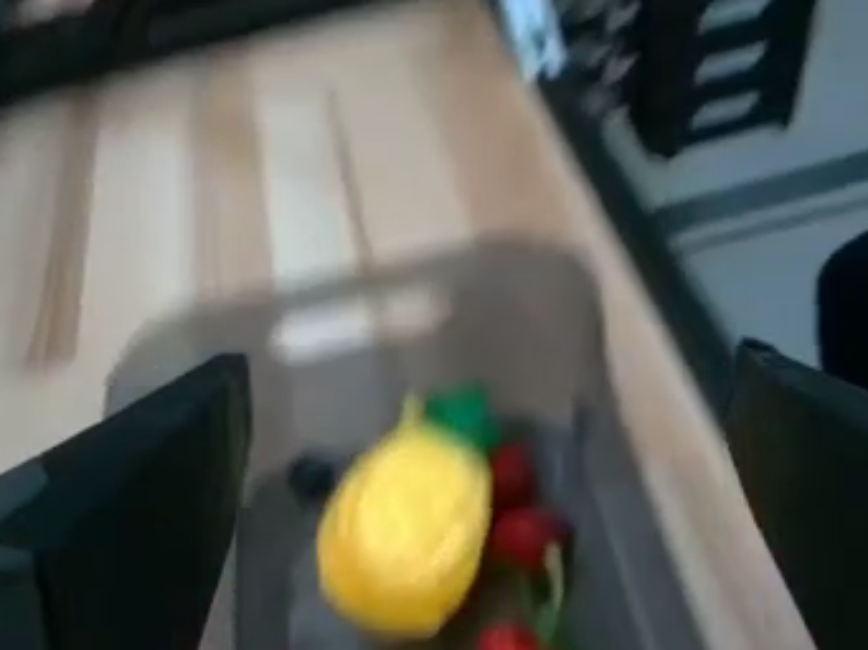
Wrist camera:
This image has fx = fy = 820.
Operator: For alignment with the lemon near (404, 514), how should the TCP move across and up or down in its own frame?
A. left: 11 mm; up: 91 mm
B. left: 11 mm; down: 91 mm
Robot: B.
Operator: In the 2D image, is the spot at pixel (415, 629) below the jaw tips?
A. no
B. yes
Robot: B.
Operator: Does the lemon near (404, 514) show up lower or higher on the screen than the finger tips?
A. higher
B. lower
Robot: B.
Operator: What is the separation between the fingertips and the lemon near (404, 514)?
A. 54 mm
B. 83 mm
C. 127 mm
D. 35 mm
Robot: C.
